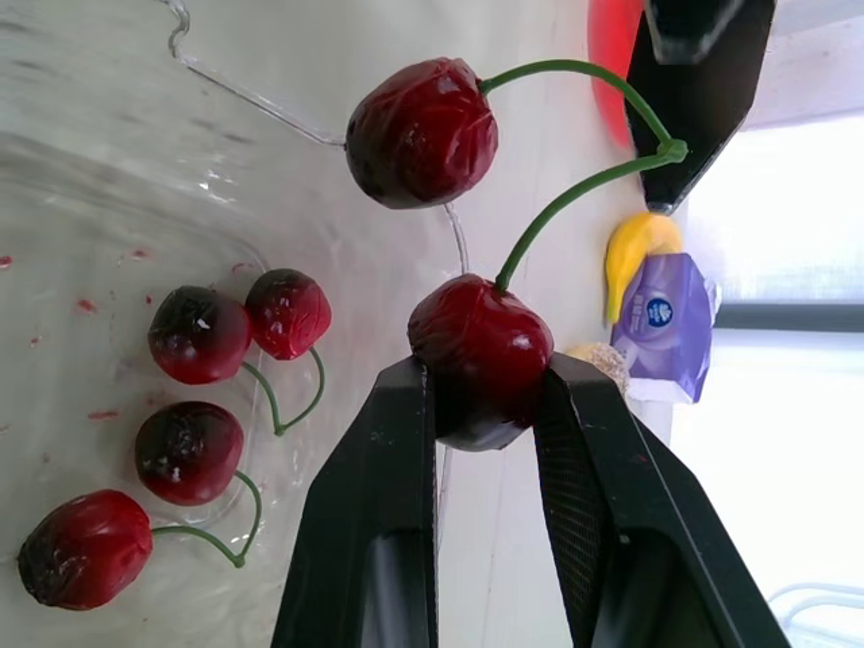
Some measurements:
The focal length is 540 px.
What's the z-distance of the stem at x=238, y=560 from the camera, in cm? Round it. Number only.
19
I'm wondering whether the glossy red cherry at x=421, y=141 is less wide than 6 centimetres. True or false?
True
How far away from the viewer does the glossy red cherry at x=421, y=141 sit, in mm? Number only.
92
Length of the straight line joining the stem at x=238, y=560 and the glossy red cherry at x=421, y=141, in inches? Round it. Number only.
7
